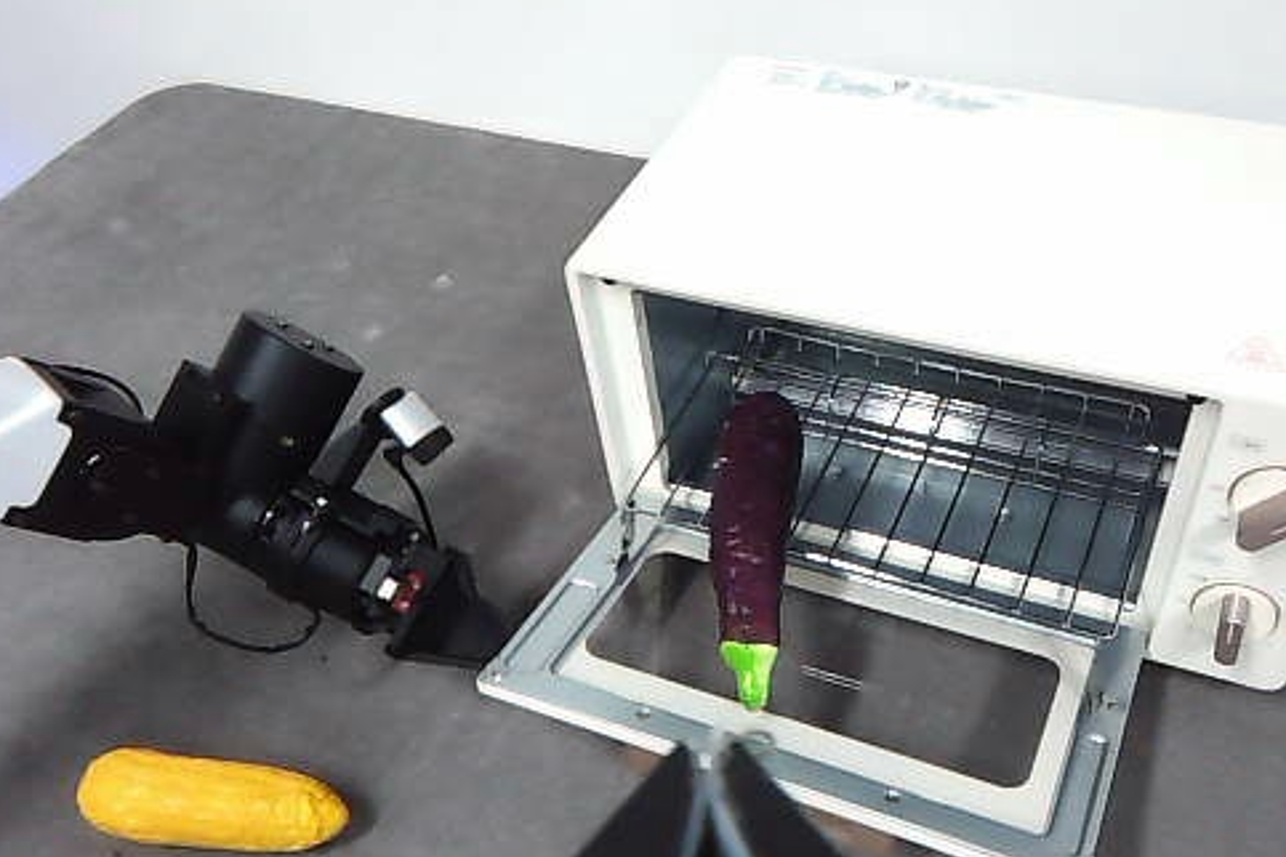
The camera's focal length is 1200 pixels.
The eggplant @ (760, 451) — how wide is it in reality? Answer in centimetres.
roughly 3.7 centimetres
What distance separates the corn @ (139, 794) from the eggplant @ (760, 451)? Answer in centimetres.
I'd say 34.2 centimetres.
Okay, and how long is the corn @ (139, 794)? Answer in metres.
0.127 metres, roughly.
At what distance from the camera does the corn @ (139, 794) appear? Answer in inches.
About 22.5 inches.
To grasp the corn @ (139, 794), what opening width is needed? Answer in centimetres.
Something like 4.2 centimetres.
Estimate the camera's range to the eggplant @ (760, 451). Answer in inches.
I'd estimate 24.2 inches.
